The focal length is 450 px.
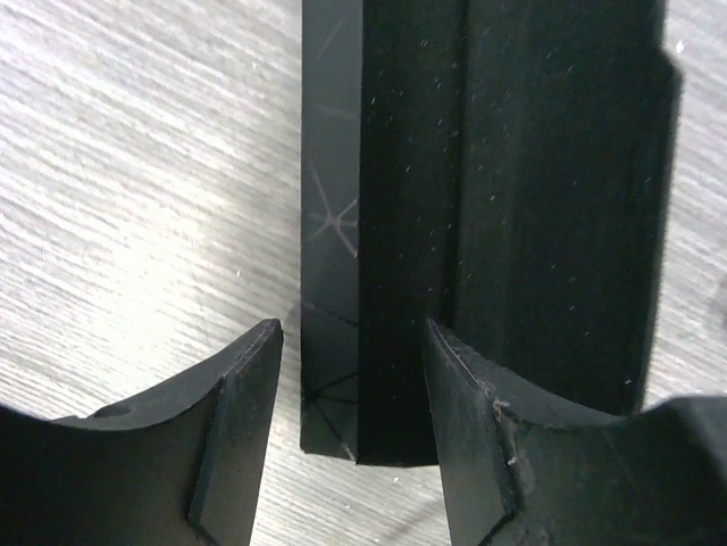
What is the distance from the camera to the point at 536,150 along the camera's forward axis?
153 mm

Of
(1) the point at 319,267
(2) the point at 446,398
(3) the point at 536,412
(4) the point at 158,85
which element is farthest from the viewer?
(4) the point at 158,85

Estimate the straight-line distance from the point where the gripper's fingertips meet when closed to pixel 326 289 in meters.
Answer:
0.024

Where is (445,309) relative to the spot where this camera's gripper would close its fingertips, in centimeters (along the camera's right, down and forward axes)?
(3.3, -0.7, 0.7)

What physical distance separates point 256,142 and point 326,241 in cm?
5.1

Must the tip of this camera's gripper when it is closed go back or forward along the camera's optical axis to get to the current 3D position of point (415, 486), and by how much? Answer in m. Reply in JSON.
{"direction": "forward", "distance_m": 0.019}

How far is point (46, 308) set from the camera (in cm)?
15.7

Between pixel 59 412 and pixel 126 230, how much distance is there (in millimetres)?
72

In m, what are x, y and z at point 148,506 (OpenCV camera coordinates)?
(-0.029, 0.032, 0.061)

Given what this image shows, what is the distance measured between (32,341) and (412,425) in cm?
13.8

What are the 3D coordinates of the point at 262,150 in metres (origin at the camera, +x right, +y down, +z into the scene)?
(-0.033, -0.044, 0.154)

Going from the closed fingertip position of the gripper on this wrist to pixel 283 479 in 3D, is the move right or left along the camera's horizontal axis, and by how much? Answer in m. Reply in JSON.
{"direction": "left", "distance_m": 0.026}

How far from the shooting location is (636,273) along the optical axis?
0.161 metres

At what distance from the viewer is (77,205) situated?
0.505 ft

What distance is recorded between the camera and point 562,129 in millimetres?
153

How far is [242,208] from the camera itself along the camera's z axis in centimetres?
15.6

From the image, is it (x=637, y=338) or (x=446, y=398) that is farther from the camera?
(x=637, y=338)

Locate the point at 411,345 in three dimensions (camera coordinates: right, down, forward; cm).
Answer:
(1.8, 2.3, 15.2)

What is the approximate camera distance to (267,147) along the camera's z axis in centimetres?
15.4

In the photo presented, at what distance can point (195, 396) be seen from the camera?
3.30 inches

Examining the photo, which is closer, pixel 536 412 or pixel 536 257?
pixel 536 412

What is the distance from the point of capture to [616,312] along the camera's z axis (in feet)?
0.529

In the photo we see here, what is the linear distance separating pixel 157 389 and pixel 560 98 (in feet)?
0.498

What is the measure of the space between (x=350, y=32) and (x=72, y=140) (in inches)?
4.06

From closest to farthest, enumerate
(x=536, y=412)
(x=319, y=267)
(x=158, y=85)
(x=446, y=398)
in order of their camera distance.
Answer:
(x=536, y=412) < (x=446, y=398) < (x=319, y=267) < (x=158, y=85)

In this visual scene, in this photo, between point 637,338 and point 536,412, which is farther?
point 637,338

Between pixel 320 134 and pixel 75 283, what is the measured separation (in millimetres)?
104
